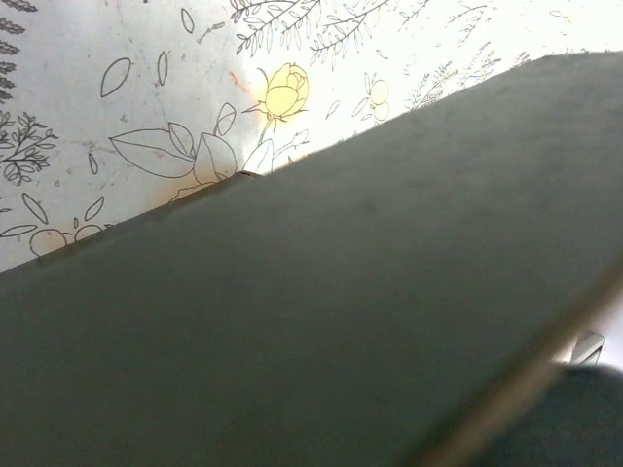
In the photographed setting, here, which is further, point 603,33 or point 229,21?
point 603,33

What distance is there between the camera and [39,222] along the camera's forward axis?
4.36 inches

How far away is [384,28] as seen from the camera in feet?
0.53

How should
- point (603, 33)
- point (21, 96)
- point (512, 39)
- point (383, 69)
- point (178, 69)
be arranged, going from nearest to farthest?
point (21, 96) → point (178, 69) → point (383, 69) → point (512, 39) → point (603, 33)

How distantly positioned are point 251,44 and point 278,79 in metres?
0.01

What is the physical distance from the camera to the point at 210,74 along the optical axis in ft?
0.42

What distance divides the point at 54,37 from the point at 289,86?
0.07m

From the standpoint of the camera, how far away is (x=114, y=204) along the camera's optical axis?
12.1 centimetres

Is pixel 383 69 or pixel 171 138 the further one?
pixel 383 69

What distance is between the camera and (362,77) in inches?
6.40

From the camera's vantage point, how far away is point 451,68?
0.628 ft

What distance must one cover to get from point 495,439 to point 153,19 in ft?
0.41

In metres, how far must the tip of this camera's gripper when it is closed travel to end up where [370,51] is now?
0.10

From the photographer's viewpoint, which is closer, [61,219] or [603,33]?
[61,219]

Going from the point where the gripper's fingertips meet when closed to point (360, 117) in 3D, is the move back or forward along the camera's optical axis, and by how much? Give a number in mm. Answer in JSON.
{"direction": "forward", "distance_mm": 19}

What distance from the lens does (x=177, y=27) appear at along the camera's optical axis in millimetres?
117

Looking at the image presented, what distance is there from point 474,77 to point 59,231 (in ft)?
0.62

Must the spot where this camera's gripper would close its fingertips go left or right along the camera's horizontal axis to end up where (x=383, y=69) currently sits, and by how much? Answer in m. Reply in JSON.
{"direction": "right", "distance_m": 0.035}

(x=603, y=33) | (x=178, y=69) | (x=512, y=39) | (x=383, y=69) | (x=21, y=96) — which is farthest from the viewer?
(x=603, y=33)

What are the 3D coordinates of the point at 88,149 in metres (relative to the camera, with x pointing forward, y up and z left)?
(0.113, 0.023, 0.061)

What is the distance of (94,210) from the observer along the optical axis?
4.66 inches

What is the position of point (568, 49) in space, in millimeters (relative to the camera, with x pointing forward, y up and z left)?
(245, 105, -146)

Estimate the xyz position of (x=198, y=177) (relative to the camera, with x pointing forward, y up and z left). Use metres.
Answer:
(0.134, 0.018, 0.037)

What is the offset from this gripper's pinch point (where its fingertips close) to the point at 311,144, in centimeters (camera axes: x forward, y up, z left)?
(0.8, 5.3, -0.6)

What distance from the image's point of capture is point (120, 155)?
118 millimetres

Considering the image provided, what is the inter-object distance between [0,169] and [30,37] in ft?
0.11

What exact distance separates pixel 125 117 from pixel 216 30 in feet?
0.12
